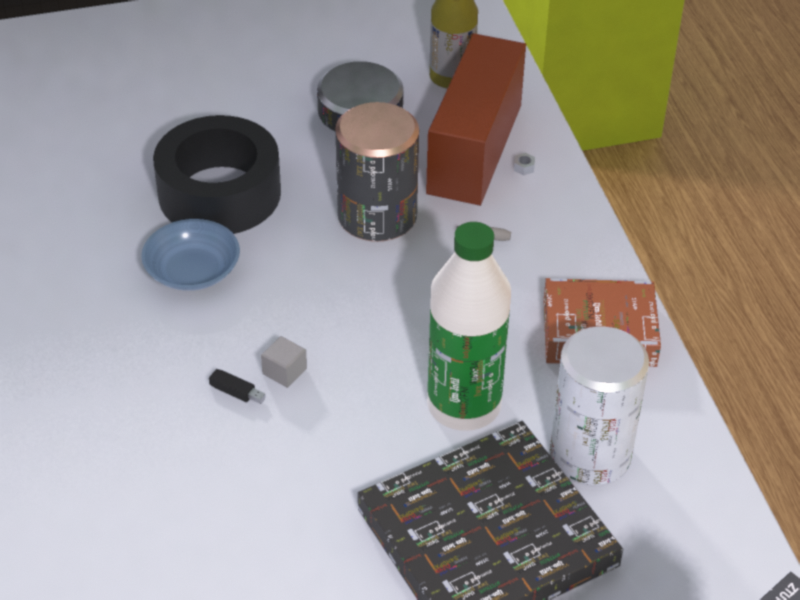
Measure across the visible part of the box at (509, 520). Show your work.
True span ≈ 15.3 cm
Endpoints: (398, 569), (578, 491)
Span in the image = √((578 − 398)² + (569 − 491)²) = 196 px
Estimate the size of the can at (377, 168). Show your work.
True span ≈ 12.6 cm
Endpoints: (377, 102), (377, 241)
Span in the image = 241 − 102 = 139 px
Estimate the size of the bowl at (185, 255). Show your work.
True span ≈ 8.6 cm
Endpoints: (142, 255), (239, 255)
Span in the image = 239 − 142 = 97 px
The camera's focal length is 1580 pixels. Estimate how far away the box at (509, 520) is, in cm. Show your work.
Distance from the camera = focal length × true span ÷ span in the image = 1580 × 15.3 ÷ 196 = 123.3 cm
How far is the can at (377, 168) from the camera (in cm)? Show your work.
Distance from the camera = focal length × true span ÷ span in the image = 1580 × 12.6 ÷ 139 = 143.2 cm
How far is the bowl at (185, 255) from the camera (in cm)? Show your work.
Distance from the camera = focal length × true span ÷ span in the image = 1580 × 8.6 ÷ 97 = 140.1 cm
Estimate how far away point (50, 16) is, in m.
1.688
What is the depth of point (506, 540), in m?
1.193
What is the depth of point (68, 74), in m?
1.619
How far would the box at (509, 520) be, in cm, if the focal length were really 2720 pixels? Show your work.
Distance from the camera = focal length × true span ÷ span in the image = 2720 × 15.3 ÷ 196 = 212.3 cm
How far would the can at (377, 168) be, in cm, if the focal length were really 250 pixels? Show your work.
Distance from the camera = focal length × true span ÷ span in the image = 250 × 12.6 ÷ 139 = 22.7 cm
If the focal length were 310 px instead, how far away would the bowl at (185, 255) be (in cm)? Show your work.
Distance from the camera = focal length × true span ÷ span in the image = 310 × 8.6 ÷ 97 = 27.5 cm
